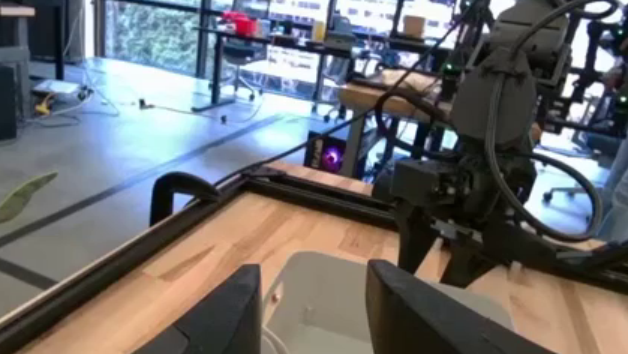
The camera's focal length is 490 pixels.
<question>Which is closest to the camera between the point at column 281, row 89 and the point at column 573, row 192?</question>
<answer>the point at column 573, row 192</answer>
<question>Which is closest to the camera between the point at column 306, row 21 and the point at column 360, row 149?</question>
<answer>the point at column 360, row 149</answer>
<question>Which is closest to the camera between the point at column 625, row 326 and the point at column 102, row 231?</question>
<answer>the point at column 625, row 326</answer>
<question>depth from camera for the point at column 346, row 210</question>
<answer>77 centimetres.</answer>
